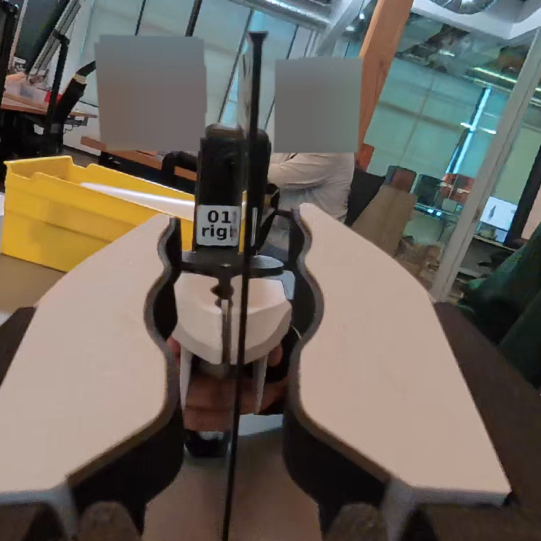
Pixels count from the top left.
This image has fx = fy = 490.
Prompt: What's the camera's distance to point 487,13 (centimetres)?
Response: 424.1

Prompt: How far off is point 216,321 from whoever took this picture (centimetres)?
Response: 20.3

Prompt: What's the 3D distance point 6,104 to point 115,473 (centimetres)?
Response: 385.0

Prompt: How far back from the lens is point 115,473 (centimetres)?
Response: 6.7

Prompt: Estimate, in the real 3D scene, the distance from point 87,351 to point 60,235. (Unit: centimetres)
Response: 48.8

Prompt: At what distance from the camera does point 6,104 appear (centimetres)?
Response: 325.4

